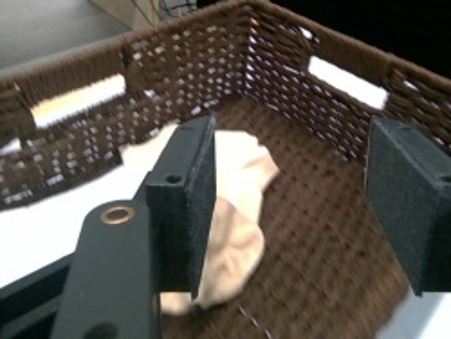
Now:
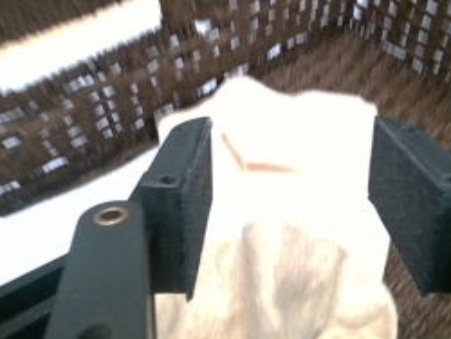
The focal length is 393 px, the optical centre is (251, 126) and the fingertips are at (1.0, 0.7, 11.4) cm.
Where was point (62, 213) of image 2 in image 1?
[64, 204]
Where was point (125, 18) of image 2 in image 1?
[105, 88]
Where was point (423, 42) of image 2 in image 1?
[285, 100]
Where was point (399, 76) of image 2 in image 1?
[275, 121]
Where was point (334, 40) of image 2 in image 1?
[235, 102]
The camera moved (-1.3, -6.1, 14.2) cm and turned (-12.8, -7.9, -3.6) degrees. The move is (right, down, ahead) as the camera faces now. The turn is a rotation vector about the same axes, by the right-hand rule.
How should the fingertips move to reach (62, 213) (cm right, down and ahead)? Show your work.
Match in image 1: (64, 204)
Lens distortion: small
Corrected for the turn = (64, 204) rotated by (12.8, 7.9, 3.6) degrees = (128, 104)
Shift in y = 104 - 213 = -109 px
Pixels from centre = 104 - 126 = -22 px
Depth = (focal length * move down - pixels from centre * move ahead) / shift = (393 * (-6.1) - (-22) * 14.2) / (-109) = (-2397.3 - (-312.4)) / (-109) = -2084.9 / (-109) = 19.1 cm
Right of the camera = (x - centre x) * depth / focal length = (62 - 251) * 19.1 / 393 = -9.2 cm
Down from the camera = (y - centre y) * depth / focal length = (213 - 126) * 19.1 / 393 = 4.2 cm
From the fingertips = (right, down, depth) - fingertips = (-9.2, 4.2, 19.1) - (1.0, 0.7, 11.4) = (-10.2, 3.5, 7.7) cm
Is that point where the fingertips would close? no
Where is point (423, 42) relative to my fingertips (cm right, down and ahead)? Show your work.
Match in image 1: (285, 100)
Lens distortion: small
Corrected for the turn = (285, 100) rotated by (12.8, 7.9, 3.6) degrees = (348, 11)
Shift in x = 348 - 423 = -75 px
Pixels from centre = 348 - 251 = 97 px
Depth = (focal length * move right - pixels from centre * move ahead) / shift = (393 * (-1.3) - 97 * 14.2) / (-75) = (-510.9 - 1377.4) / (-75) = -1888.3 / (-75) = 25.2 cm
Right of the camera = (x - centre x) * depth / focal length = (423 - 251) * 25.2 / 393 = 11.0 cm
Down from the camera = (y - centre y) * depth / focal length = (42 - 126) * 25.2 / 393 = -5.4 cm
From the fingertips = (right, down, depth) - fingertips = (11.0, -5.4, 25.2) - (1.0, 0.7, 11.4) = (10.0, -6.1, 13.8) cm
Is that point where the fingertips would close? no
